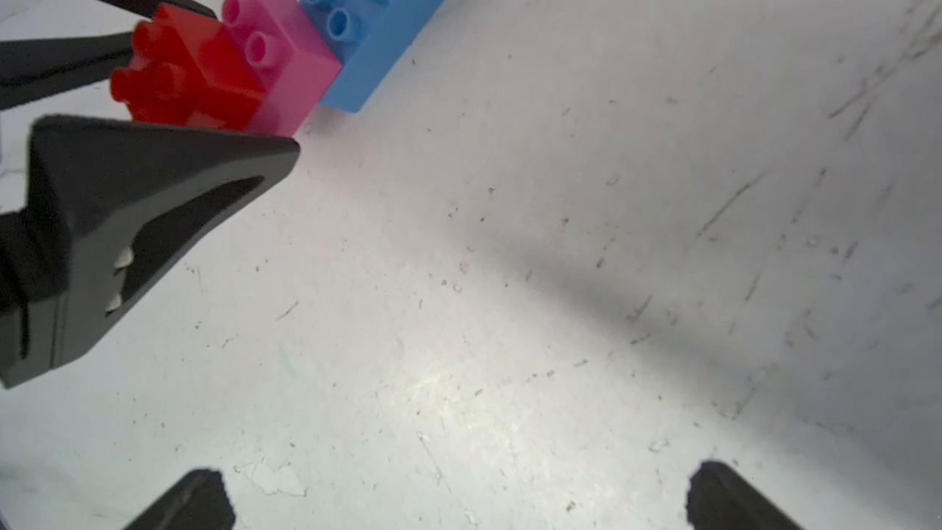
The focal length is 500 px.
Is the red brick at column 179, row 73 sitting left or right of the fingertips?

left

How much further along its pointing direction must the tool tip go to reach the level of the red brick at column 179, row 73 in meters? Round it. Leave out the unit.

0.08

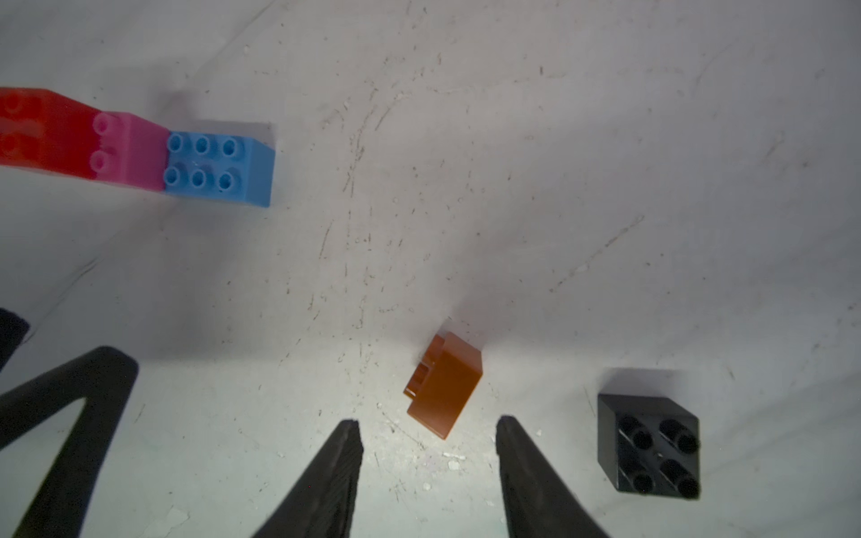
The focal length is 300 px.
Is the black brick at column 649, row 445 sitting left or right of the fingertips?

right

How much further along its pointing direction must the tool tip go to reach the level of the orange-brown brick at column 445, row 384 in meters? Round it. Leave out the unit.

0.03

